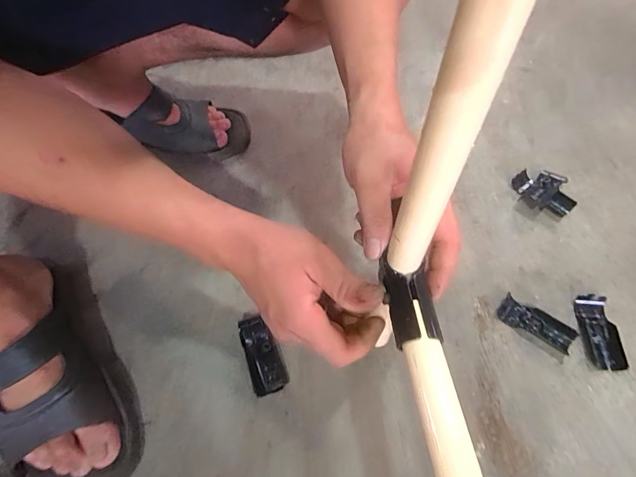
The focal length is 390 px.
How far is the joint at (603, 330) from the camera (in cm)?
42.4
